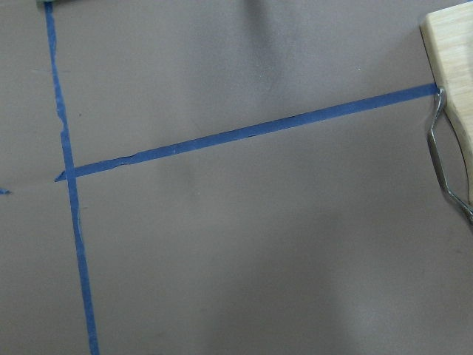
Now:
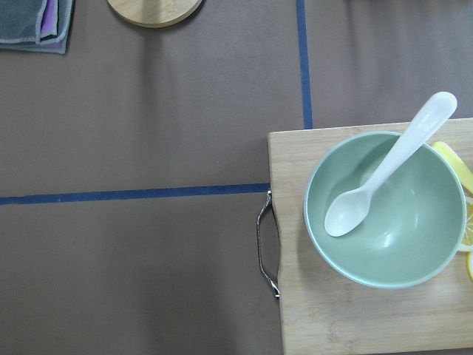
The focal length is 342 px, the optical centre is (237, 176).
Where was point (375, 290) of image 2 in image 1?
out of view
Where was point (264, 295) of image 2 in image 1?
[455, 225]
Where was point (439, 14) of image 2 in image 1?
out of view
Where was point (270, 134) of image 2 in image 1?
[429, 15]
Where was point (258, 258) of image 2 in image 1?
[437, 180]
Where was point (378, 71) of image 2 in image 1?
out of view
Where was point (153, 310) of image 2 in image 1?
[311, 264]
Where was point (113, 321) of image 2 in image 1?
[264, 282]
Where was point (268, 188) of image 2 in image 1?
[437, 88]
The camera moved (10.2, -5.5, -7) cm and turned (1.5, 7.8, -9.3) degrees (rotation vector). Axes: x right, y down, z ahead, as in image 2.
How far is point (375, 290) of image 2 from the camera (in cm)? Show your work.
Same point in image 1: out of view, so can't triangulate
Depth ≈ 35.5 cm
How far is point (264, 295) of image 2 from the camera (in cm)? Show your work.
Same point in image 1: (455, 225)
Lens distortion: small
Without the rotation = (455, 225) rotated by (-1.5, -7.8, 9.3) degrees = (385, 259)
Parallax in x = 385 − 264 = 121 px
Pixels from centre = 385 − 237 = 148 px
Depth = (focal length × move right − pixels from centre × move ahead) / parallax = (342 × 10.2 − 148 × (-7)) / 121 = (3488.4 − (-1036)) / 121 = 4524.4 / 121 = 37.4 cm
